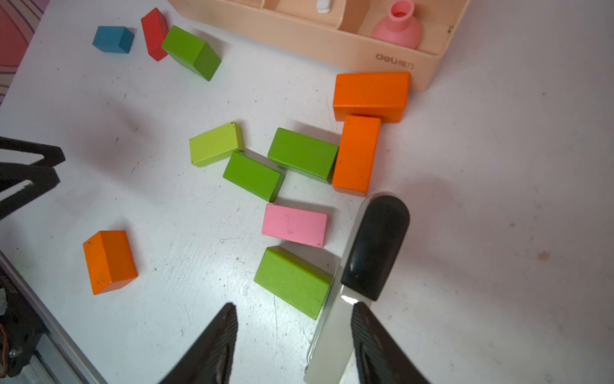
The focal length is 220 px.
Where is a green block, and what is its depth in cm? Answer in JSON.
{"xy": [292, 282], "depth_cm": 18.1}
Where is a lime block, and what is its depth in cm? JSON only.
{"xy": [216, 143], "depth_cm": 23.6}
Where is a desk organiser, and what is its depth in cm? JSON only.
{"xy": [332, 50], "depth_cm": 20.0}
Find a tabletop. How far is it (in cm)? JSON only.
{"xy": [498, 166], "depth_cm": 17.6}
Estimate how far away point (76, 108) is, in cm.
33.3
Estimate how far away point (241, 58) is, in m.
0.26
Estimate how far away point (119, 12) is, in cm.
34.0
